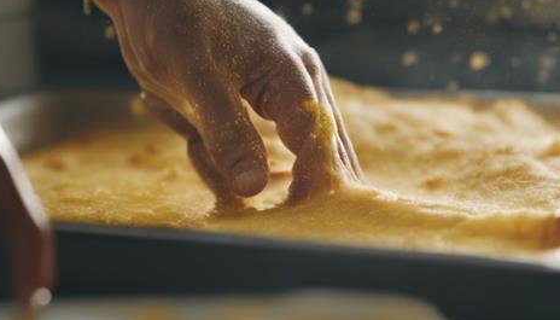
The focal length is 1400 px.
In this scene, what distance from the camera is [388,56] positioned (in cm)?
180

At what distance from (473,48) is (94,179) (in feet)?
2.26

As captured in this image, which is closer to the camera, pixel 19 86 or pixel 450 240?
pixel 450 240

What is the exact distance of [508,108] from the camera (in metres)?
1.40

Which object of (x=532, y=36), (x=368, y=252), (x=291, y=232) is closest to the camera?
(x=368, y=252)

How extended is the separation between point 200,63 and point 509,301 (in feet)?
1.27

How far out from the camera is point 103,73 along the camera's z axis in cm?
194

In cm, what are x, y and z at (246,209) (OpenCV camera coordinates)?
(-2, 4, 102)

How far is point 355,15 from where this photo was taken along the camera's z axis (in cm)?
181

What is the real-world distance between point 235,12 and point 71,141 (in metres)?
0.42

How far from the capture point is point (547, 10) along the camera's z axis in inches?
68.7

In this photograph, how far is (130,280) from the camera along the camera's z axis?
0.81 metres

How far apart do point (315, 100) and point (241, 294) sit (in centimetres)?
30

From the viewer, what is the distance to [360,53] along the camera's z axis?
1.82 metres

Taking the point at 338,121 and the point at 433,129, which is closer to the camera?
the point at 338,121

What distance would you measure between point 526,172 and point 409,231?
245mm

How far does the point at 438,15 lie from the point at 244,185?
83 cm

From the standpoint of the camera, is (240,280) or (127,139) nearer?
(240,280)

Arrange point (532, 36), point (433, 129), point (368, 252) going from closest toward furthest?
point (368, 252)
point (433, 129)
point (532, 36)

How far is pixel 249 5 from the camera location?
3.54 ft

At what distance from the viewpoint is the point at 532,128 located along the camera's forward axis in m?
1.36

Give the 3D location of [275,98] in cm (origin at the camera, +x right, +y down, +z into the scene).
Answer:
(0, -5, 106)

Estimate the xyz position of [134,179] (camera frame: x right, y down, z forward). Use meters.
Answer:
(-0.13, 0.02, 1.21)
